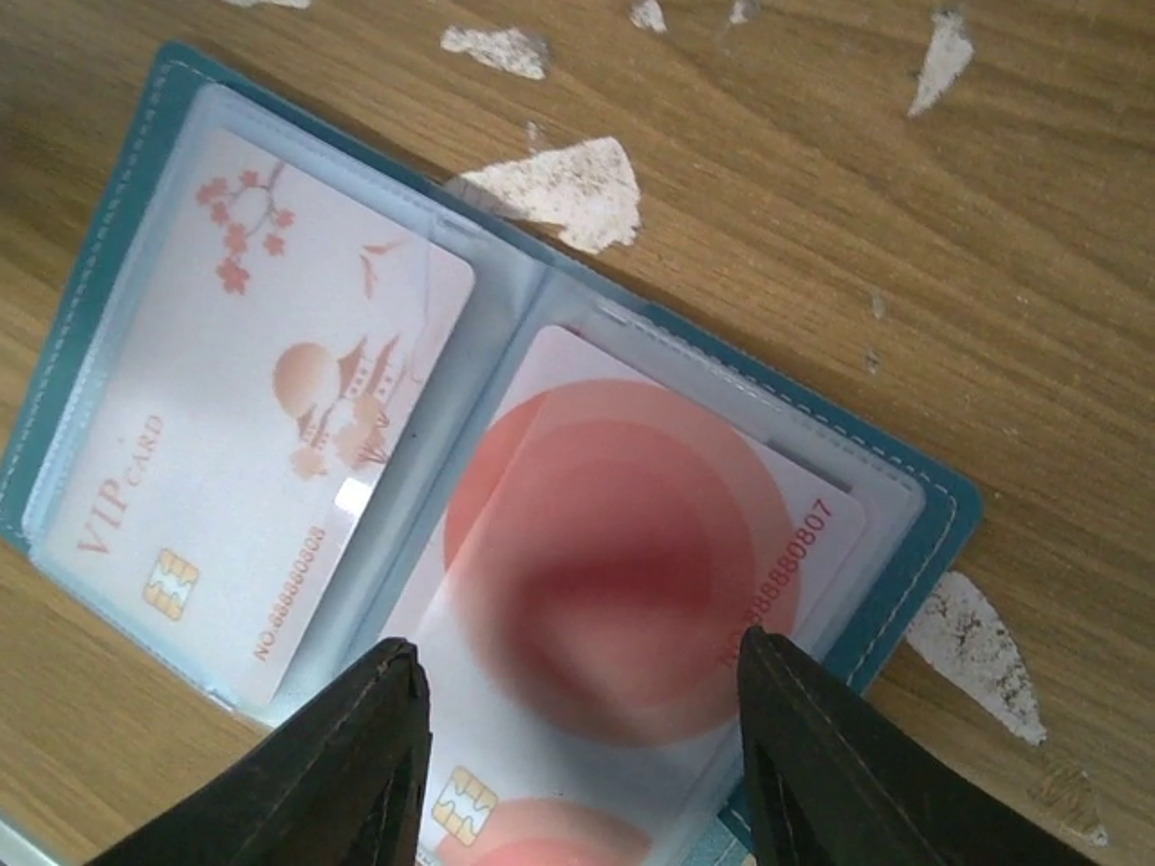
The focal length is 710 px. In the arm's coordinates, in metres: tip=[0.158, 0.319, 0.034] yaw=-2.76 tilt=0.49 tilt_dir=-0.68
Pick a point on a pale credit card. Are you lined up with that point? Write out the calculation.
Pale credit card: pixel (295, 316)
Going straight down, the gripper lands at: (600, 654)
Error right in the picture ≈ -0.051 m
Error up in the picture ≈ 0.053 m
Picture right, in the arm's axes = (cos(yaw), sin(yaw)) = (cos(-2.76), sin(-2.76)) = (-0.928, -0.372)
Picture up, in the arm's axes = (-sin(yaw), cos(yaw)) = (0.372, -0.928)
Move = error right * picture right + error up * picture up = -0.051 * (-0.928, -0.372) + 0.053 * (0.372, -0.928) = (0.067, -0.030) m
Goal = tip + move = (0.158, 0.319) + (0.067, -0.030) = (0.225, 0.289) m
Length of the move = sqrt(0.067^2 + (-0.030)^2) = 0.073 m
Lined up (within 0.02 m)? 0.073 >= 0.02, so no
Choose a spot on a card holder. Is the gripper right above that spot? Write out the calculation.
Card holder: pixel (334, 329)
Going straight down, the gripper lands at: (600, 654)
Error right in the picture ≈ -0.044 m
Error up in the picture ≈ 0.050 m
Picture right, in the arm's axes = (cos(yaw), sin(yaw)) = (cos(-2.76), sin(-2.76)) = (-0.928, -0.372)
Picture up, in the arm's axes = (-sin(yaw), cos(yaw)) = (0.372, -0.928)
Move = error right * picture right + error up * picture up = -0.044 * (-0.928, -0.372) + 0.050 * (0.372, -0.928) = (0.059, -0.030) m
Goal = tip + move = (0.158, 0.319) + (0.059, -0.030) = (0.217, 0.289) m
Length of the move = sqrt(0.059^2 + (-0.030)^2) = 0.066 m
Lined up (within 0.02 m)? 0.066 >= 0.02, so no
